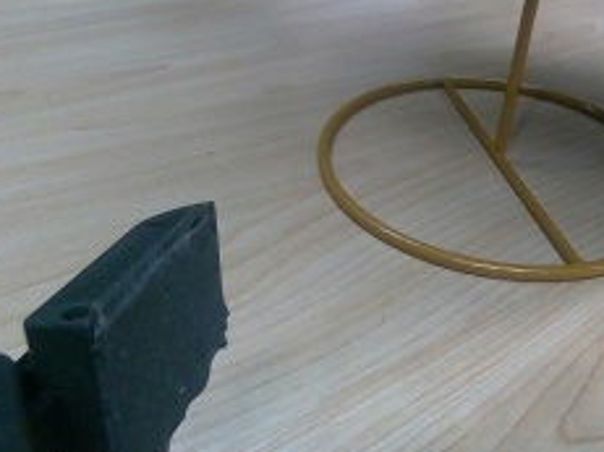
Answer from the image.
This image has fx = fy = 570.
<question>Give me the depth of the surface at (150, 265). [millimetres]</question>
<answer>79</answer>
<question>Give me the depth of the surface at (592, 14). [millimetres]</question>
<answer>416</answer>
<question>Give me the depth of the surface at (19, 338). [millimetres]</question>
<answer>182</answer>
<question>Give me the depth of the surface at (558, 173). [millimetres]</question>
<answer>241</answer>
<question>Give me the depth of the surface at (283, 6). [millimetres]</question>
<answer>423</answer>
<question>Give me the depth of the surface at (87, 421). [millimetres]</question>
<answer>70</answer>
